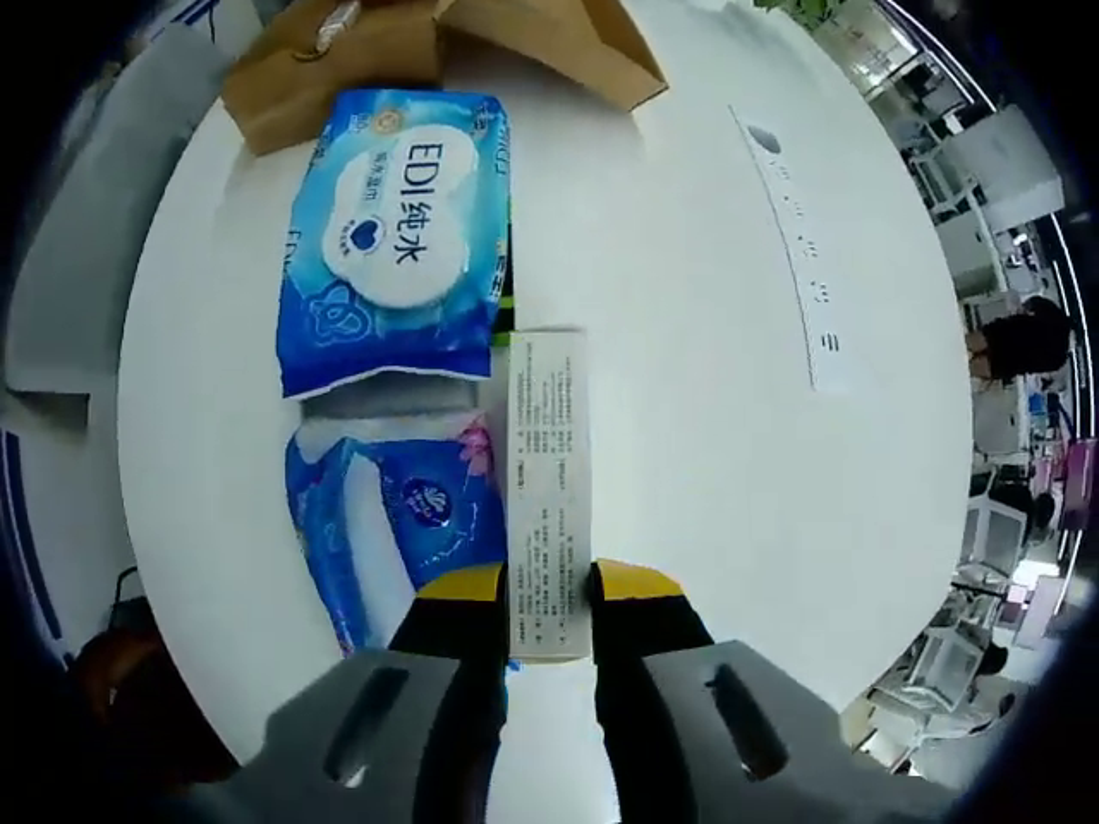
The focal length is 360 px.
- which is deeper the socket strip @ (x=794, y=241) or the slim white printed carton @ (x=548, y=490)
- the socket strip
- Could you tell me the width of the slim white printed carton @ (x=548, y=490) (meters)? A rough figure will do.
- about 0.03 meters
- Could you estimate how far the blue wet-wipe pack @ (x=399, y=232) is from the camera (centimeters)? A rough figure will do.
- about 14 centimeters
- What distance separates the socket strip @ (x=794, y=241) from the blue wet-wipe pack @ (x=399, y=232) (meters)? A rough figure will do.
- about 0.29 meters
